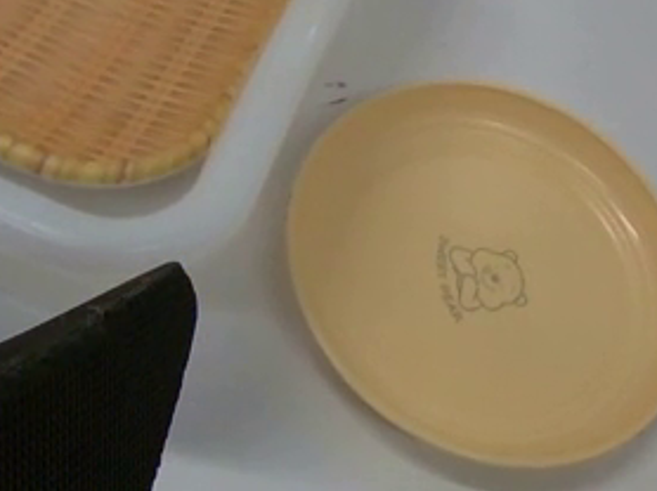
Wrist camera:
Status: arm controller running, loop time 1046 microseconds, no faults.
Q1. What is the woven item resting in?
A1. A white tray

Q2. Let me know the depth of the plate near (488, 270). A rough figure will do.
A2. 44 centimeters

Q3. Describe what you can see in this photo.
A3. A round, yellowish-tan dish with a small cartoon bear printed in the middle sits on a white surface. At the upper left, a woven, basket-like item lies inside a white tray with a raised rim. A dark, textured gripper finger reaches in from the lower left.

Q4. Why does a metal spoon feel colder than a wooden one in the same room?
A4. Metal conducts heat away from your hand faster than wood does.

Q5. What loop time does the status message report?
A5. 1046 microseconds

